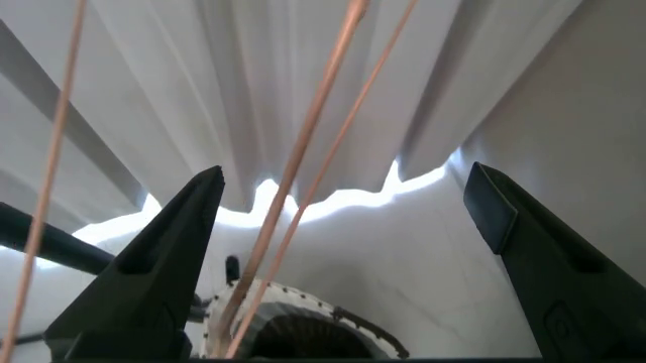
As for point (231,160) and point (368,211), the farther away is point (368,211).
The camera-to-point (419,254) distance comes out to 1101 mm.
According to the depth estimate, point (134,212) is 1026 mm from the camera.
